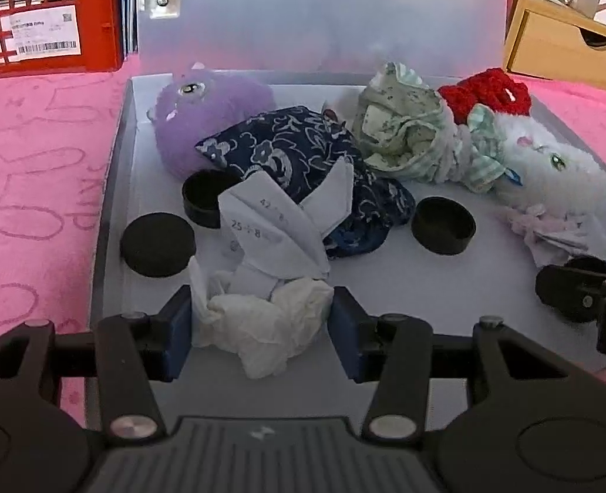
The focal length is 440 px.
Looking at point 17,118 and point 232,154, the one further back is point 17,118.
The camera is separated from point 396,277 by 20.1 centimeters.
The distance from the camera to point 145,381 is 7.4 centimeters.
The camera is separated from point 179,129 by 21.0 centimeters.
